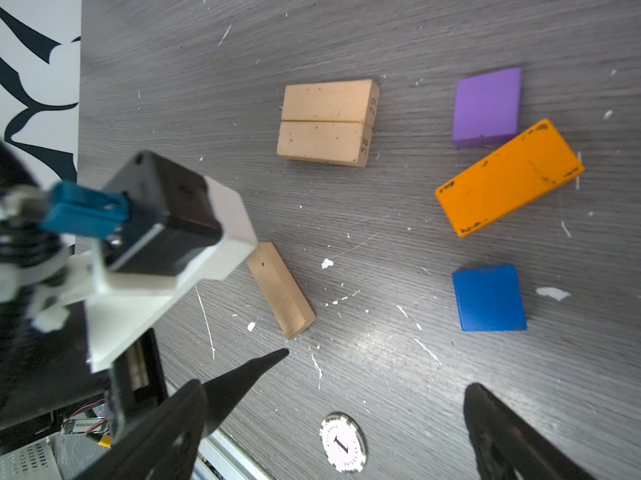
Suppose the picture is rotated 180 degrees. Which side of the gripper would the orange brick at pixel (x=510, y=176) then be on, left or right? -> left
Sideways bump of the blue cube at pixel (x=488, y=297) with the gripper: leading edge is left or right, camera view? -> right
